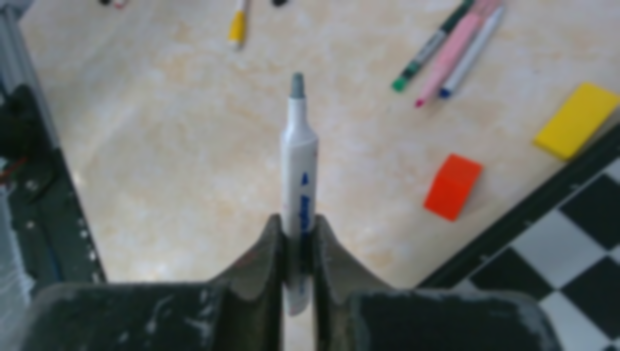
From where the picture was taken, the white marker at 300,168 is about 10.3 centimeters away.
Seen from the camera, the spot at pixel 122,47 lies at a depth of 42.8 centimeters.
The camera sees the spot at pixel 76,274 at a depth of 38.2 centimeters.
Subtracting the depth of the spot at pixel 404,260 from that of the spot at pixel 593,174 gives -5.2 centimeters.
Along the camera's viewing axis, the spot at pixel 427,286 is 22.0 centimeters out.
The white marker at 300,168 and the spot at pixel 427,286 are 16.5 centimeters apart.
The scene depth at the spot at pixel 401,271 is 24.8 centimeters.
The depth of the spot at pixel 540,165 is 22.5 centimeters.
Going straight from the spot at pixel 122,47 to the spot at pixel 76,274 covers 30.3 centimeters.
